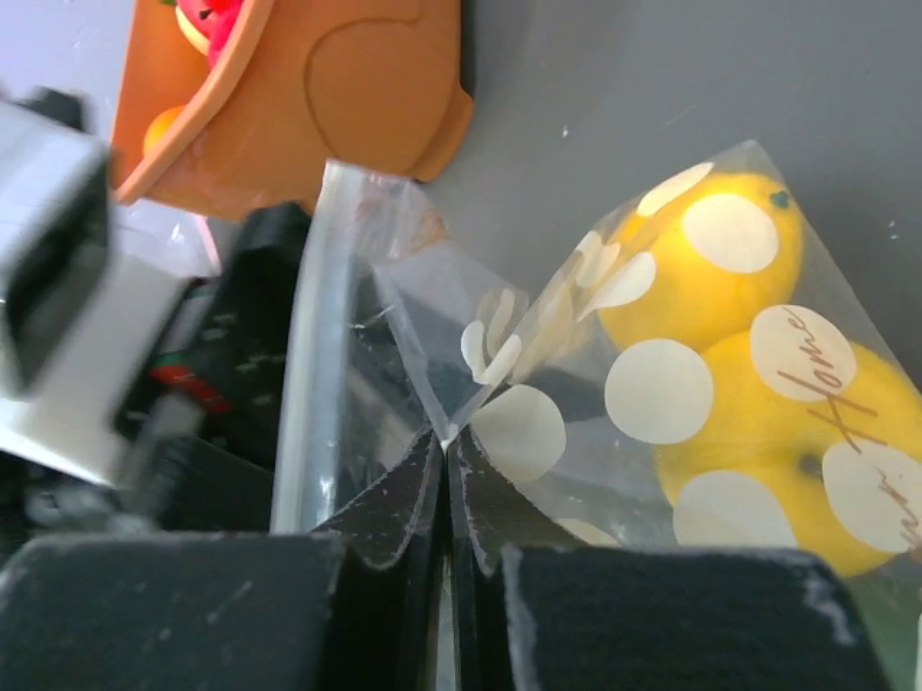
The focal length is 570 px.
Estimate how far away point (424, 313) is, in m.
0.171
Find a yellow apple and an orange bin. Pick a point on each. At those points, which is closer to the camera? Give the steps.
Yellow apple: pixel (722, 238), depth ≈ 17.1 cm
Orange bin: pixel (319, 79), depth ≈ 31.6 cm
Depths: 17.1 < 31.6
Answer: yellow apple
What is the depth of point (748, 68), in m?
0.264
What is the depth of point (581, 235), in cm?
31.6
